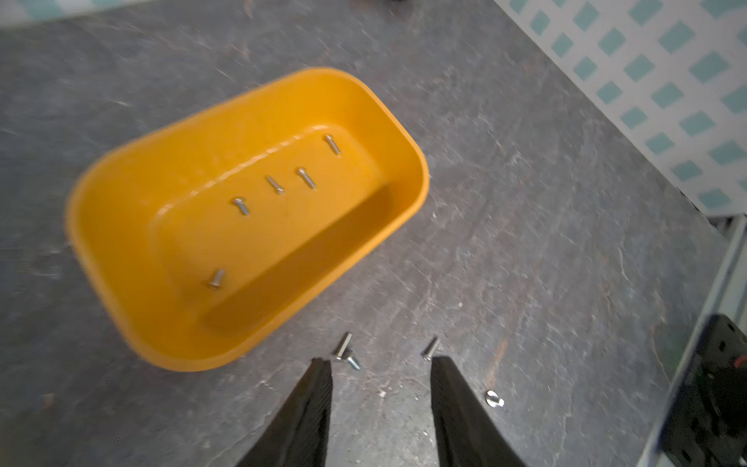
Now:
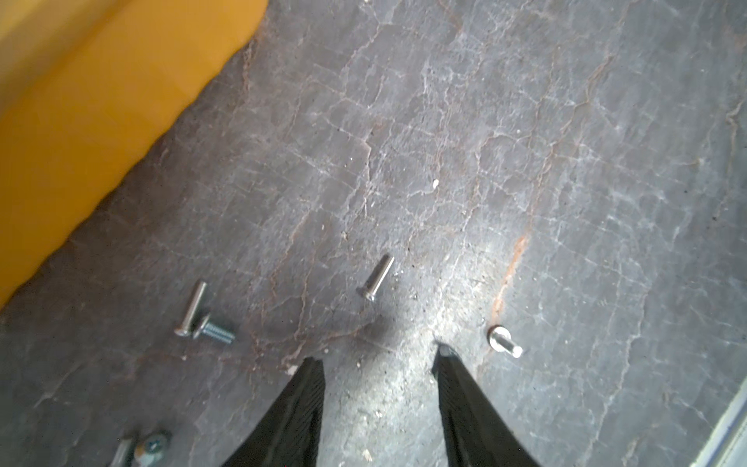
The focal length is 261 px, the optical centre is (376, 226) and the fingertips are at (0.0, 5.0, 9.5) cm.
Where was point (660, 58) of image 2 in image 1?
[566, 261]
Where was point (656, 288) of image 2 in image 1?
[577, 386]
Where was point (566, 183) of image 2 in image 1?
[524, 316]
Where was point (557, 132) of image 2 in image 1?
[519, 289]
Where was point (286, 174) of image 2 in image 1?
[392, 287]
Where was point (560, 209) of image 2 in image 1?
[521, 329]
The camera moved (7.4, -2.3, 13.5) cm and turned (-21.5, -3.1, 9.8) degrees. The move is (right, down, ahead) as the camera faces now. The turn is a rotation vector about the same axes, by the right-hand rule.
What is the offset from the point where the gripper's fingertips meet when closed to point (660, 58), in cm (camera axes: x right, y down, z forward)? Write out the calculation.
Same point in image 1: (566, 261)
Lens distortion: small
Without the rotation = (566, 261) rotated by (21.5, 3.1, -9.8) degrees = (593, 123)
Disparity in x = 593 - 660 = -67 px
Pixels from centre = 593 - 376 = 217 px
Depth = (focal length * move right - pixels from centre * move ahead) / disparity = (261 * 7.4 - 217 * 13.5) / (-67) = (1931.4 - 2929.5) / (-67) = -998.1 / (-67) = 14.9 cm
Right of the camera: about 16.3 cm
Down from the camera: about -9.0 cm
Offset = (right, down, depth) - fingertips = (16.3, -9.0, 14.9) - (0.0, 5.0, 9.5) = (16.3, -14.0, 5.4) cm
Between the fingers? no
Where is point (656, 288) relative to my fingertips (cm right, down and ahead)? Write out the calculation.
Same point in image 1: (577, 386)
Lens distortion: small
Without the rotation = (577, 386) rotated by (21.5, 3.1, -9.8) degrees = (589, 243)
Disparity in x = 589 - 656 = -67 px
Pixels from centre = 589 - 376 = 213 px
Depth = (focal length * move right - pixels from centre * move ahead) / disparity = (261 * 7.4 - 213 * 13.5) / (-67) = (1931.4 - 2875.5) / (-67) = -944.1 / (-67) = 14.1 cm
Right of the camera: about 15.2 cm
Down from the camera: about 3.2 cm
Offset = (right, down, depth) - fingertips = (15.2, 3.2, 14.1) - (0.0, 5.0, 9.5) = (15.2, -1.8, 4.6) cm
Between the fingers? no
